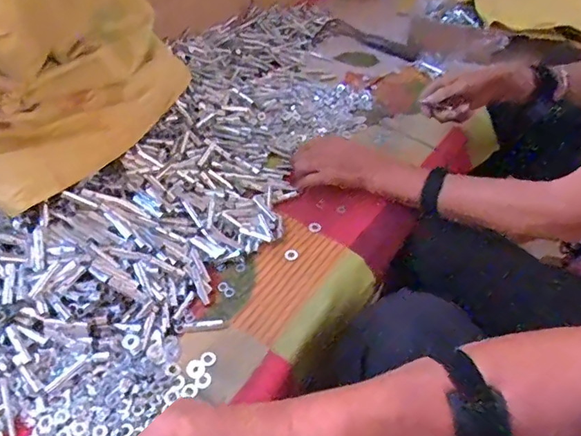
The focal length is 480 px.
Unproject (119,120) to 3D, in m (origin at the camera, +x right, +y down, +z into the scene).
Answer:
(-0.222, -0.126, 0.617)

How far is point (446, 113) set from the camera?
0.742 m

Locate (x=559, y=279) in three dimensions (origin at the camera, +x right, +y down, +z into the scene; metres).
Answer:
(0.361, 0.083, 0.652)

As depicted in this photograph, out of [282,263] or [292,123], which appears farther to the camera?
[292,123]

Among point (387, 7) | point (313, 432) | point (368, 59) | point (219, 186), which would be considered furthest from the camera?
point (387, 7)

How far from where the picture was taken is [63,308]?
1.602 ft

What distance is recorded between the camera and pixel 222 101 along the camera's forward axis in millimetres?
770

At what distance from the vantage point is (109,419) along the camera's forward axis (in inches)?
17.83

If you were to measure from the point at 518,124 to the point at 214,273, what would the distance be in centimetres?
65.0

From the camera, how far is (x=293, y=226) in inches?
25.18

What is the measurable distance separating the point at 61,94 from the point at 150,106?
0.392 feet

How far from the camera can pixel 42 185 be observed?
21.56 inches

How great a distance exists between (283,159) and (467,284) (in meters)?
0.314

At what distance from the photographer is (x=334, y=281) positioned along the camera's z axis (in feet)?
1.967

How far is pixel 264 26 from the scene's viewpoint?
982 millimetres

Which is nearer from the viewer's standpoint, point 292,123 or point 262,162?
point 262,162

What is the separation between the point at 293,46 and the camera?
98.9 cm

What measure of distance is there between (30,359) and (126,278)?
0.395ft

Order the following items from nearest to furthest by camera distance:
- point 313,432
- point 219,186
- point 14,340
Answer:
point 313,432, point 14,340, point 219,186

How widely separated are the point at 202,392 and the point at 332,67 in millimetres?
705

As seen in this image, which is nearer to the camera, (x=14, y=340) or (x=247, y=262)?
(x=14, y=340)

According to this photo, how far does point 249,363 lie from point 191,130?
1.168ft

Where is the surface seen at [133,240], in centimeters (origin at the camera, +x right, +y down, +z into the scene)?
(-18.4, 2.6, 55.7)
